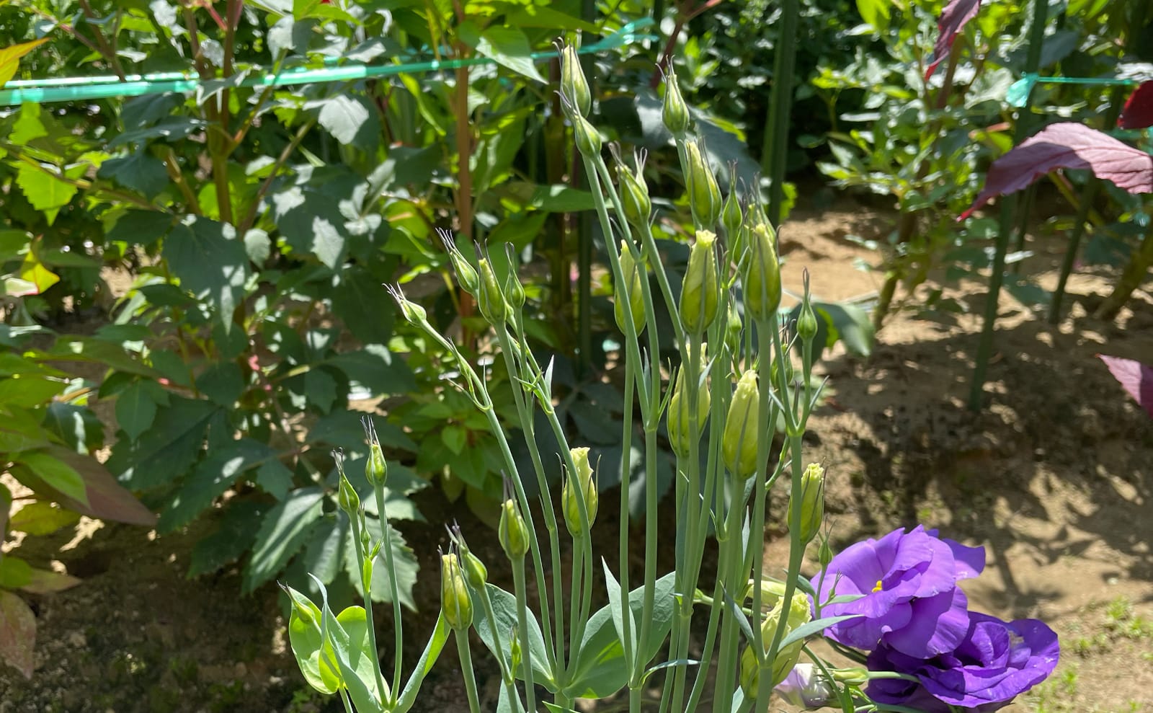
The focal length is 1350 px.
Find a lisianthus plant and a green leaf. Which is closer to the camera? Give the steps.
Lisianthus plant: at (708, 503), depth ≈ 37.1 cm
Green leaf: at (609, 647), depth ≈ 43.7 cm
Depths: 37.1 < 43.7
Closer: lisianthus plant
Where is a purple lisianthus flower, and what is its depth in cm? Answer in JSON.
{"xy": [970, 667], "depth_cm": 43.6}
